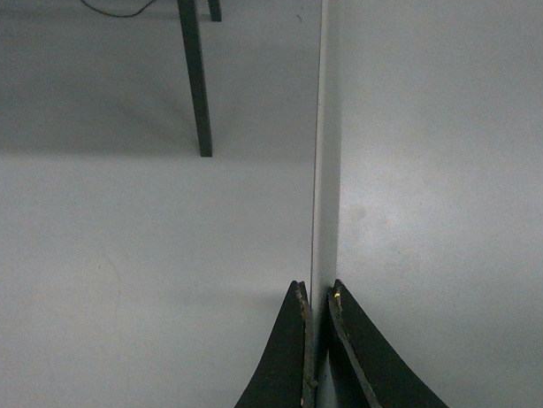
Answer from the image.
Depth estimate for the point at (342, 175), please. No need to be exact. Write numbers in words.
One hundred twenty millimetres
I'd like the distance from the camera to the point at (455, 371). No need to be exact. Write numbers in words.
Ninety-eight millimetres
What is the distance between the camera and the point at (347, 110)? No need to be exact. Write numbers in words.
One hundred twenty-six millimetres
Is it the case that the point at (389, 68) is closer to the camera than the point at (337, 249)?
No
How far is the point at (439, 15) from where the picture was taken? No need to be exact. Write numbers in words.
One hundred thirty-six millimetres
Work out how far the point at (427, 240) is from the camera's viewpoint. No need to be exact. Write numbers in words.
One hundred seven millimetres
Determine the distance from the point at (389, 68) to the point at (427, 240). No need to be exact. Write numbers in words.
Sixty-three millimetres
